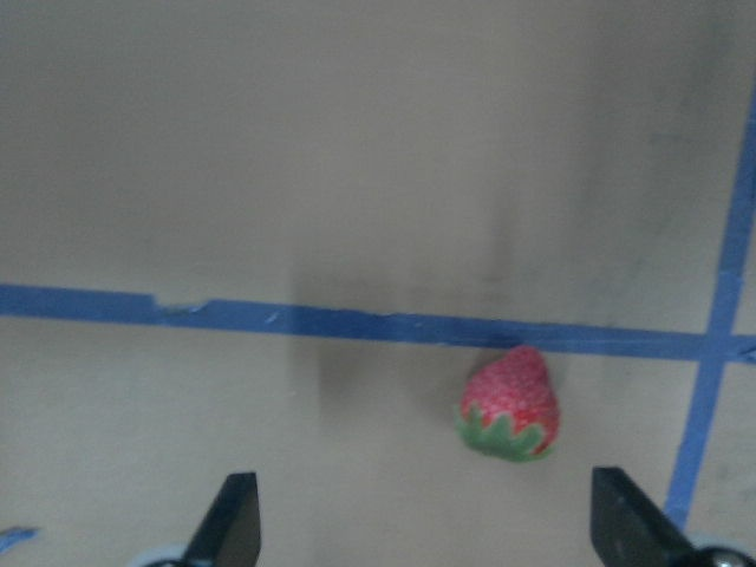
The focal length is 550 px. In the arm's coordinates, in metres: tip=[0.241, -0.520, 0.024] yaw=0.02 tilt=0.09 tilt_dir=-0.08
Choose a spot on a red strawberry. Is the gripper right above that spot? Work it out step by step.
Red strawberry: pixel (508, 416)
Going straight down, the gripper lands at: (408, 446)
Error right in the picture ~ 0.025 m
Error up in the picture ~ 0.019 m
Picture right, in the arm's axes = (cos(yaw), sin(yaw)) = (cos(0.02), sin(0.02)) = (1.000, 0.020)
Picture up, in the arm's axes = (-sin(yaw), cos(yaw)) = (-0.020, 1.000)
Move = error right * picture right + error up * picture up = 0.025 * (1.000, 0.020) + 0.019 * (-0.020, 1.000) = (0.025, 0.019) m
New position = tip + move = (0.241, -0.520) + (0.025, 0.019) = (0.266, -0.501) m
Length of the move = sqrt(0.025**2 + 0.019**2) = 0.031 m
Lined up (within 0.02 m)? 0.031 >= 0.02, so no
